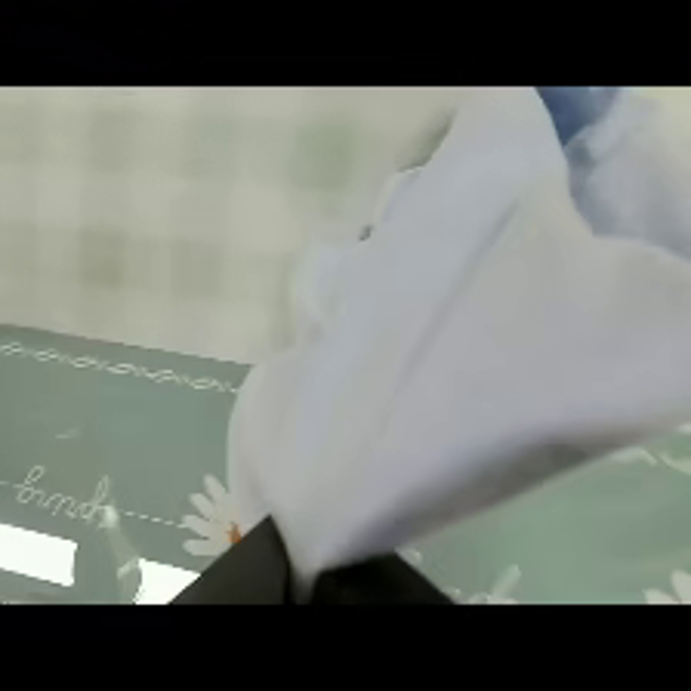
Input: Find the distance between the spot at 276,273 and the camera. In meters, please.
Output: 0.476 m
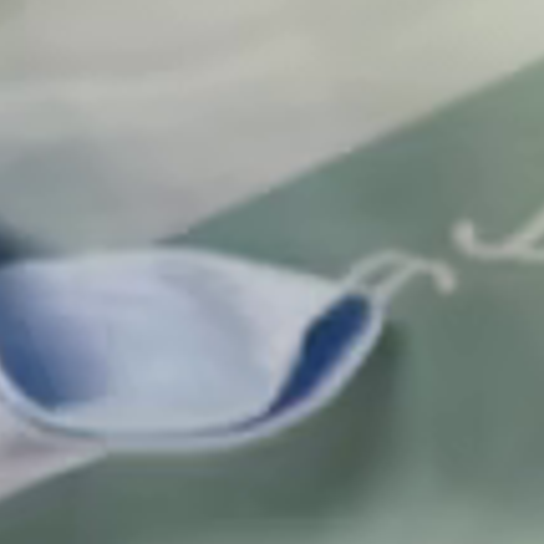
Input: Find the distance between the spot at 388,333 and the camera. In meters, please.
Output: 0.185 m
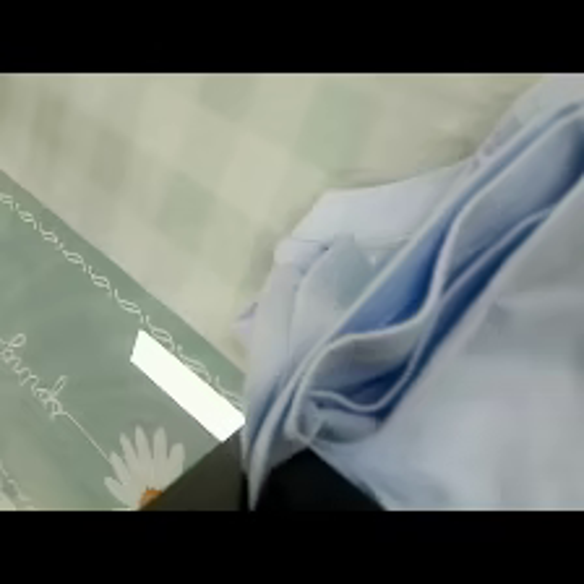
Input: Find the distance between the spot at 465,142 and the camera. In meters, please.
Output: 0.248 m
